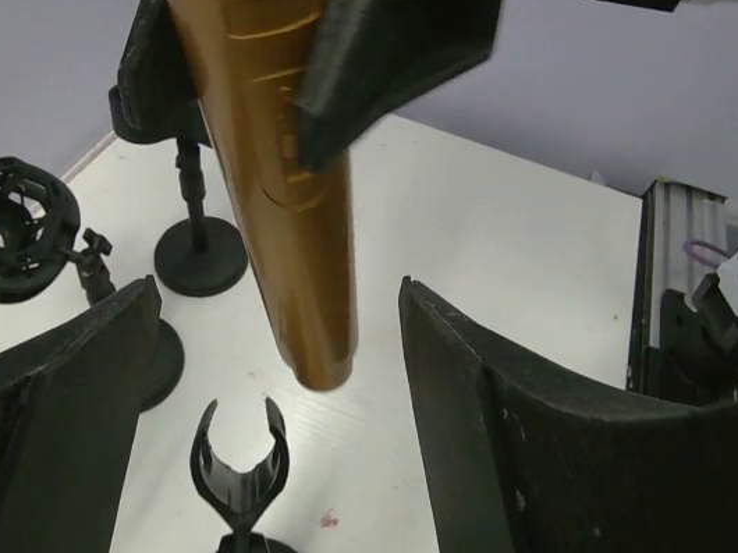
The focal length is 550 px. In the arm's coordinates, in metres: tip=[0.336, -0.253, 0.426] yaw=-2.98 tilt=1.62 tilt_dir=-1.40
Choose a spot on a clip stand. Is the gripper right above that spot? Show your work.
Clip stand: at (240, 497)
Where the gripper would land: (278, 294)
Gap right in the image: about -0.014 m
Gap up in the image: about -0.022 m
Image right, in the arm's axes = (cos(yaw), sin(yaw)) = (cos(-2.98), sin(-2.98)) = (-0.987, -0.161)
Image up, in the arm's axes = (-sin(yaw), cos(yaw)) = (0.161, -0.987)
Move = gap right * image right + gap up * image up = -0.014 * (-0.987, -0.161) + (-0.022) * (0.161, -0.987) = (0.010, 0.024) m
New position = tip + move = (0.336, -0.253) + (0.010, 0.024) = (0.346, -0.229) m
Distance to move = sqrt(0.010^2 + 0.024^2) = 0.026 m
Lined up (within 0.02 m)? 0.026 >= 0.02, so no
